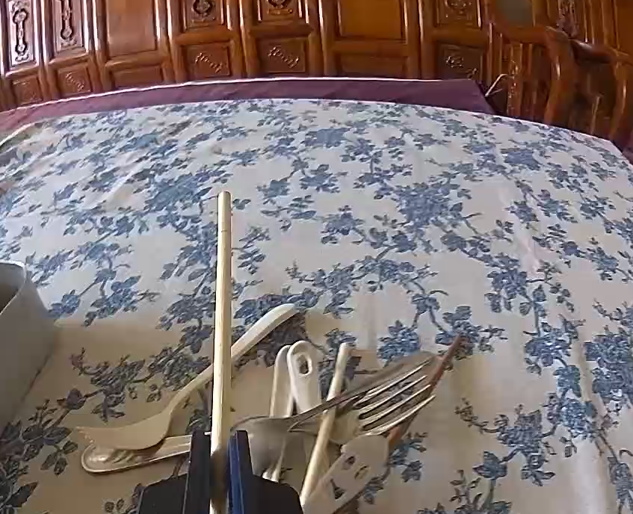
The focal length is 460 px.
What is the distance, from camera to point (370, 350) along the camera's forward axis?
261mm

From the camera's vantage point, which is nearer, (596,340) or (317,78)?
(596,340)

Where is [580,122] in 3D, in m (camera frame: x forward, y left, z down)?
(0.678, -0.462, -0.244)

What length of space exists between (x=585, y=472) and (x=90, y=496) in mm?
254

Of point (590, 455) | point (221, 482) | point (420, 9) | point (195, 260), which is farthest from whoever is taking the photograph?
point (420, 9)

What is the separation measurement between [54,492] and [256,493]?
16.2 centimetres

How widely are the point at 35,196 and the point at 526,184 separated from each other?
0.532 m

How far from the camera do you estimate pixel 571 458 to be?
0.656ft

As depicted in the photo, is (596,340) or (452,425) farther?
(596,340)

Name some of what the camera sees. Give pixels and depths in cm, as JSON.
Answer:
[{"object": "blue-flowered tablecloth", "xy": [483, 246], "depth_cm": 34.7}]

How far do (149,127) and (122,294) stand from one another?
35.9 cm

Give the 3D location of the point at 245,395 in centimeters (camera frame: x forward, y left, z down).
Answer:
(23.4, 3.7, 7.3)

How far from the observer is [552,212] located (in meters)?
0.398

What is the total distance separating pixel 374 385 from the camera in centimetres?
23.9

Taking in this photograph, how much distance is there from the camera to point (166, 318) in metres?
0.283

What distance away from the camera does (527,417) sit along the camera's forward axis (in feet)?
0.729

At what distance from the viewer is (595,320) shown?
0.932 feet

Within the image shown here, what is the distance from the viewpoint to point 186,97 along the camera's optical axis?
1107 mm
